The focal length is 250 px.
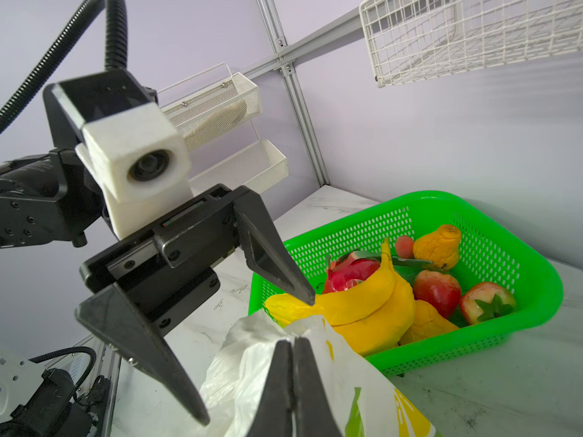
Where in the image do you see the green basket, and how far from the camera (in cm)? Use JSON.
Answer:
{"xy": [493, 226], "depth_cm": 33.2}

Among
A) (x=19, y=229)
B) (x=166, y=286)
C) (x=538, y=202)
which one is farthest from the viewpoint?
(x=538, y=202)

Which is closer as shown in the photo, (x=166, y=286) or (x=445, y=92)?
(x=166, y=286)

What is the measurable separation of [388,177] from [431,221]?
0.632 ft

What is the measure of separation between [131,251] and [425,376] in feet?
1.186

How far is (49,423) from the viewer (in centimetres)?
36.9

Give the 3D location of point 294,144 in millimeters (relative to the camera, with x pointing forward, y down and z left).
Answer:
(794, -228, -11)

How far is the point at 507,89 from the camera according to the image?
1.072 ft

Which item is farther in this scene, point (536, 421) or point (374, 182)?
point (374, 182)

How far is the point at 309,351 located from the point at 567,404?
0.354 m

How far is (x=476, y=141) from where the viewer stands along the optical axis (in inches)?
15.42

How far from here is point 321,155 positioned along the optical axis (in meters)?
0.817

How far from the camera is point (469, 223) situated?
367 mm

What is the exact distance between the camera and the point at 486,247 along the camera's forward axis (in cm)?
34.4

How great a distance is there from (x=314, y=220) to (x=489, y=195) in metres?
0.396

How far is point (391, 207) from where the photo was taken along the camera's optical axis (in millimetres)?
460

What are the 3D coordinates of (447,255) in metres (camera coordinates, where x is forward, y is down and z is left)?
(0.383, 0.054, -0.243)

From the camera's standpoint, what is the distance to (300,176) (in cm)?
83.5
